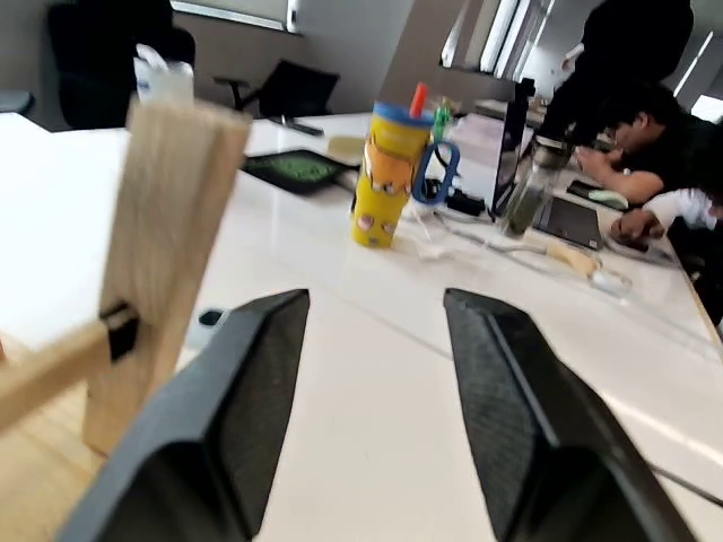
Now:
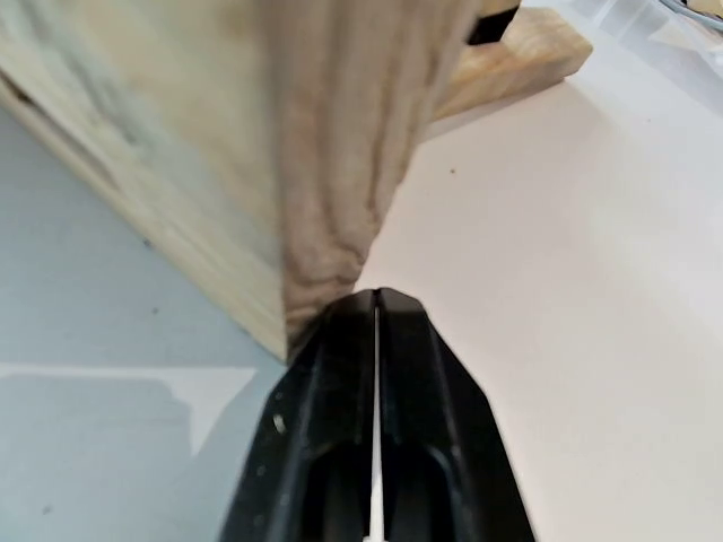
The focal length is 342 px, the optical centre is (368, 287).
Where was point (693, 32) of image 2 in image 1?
[549, 287]
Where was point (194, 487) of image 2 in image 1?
out of view
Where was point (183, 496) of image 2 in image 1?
out of view
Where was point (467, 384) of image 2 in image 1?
on the gripper
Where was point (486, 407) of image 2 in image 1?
on the gripper
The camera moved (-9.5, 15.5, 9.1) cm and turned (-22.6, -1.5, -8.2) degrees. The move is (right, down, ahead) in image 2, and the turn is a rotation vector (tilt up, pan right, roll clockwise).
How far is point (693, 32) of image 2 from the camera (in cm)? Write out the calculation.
Match in image 1: (549, 287)
Lens distortion: too large to triangulate
Depth ~ 41.7 cm
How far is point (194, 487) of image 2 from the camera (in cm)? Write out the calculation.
Match in image 1: out of view, so can't triangulate
Depth ~ 6.8 cm
